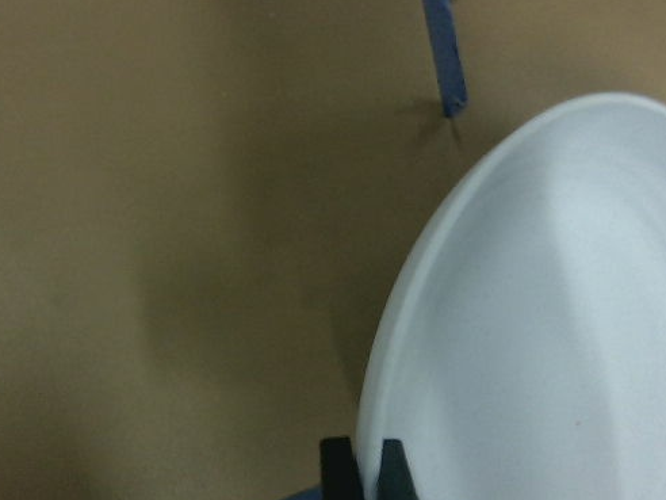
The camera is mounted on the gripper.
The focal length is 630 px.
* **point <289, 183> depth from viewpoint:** 202 mm
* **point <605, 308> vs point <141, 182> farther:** Point <605, 308>
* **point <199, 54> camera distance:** 189 mm
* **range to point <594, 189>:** 215 mm
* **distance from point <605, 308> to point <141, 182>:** 166 mm
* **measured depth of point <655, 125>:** 210 mm
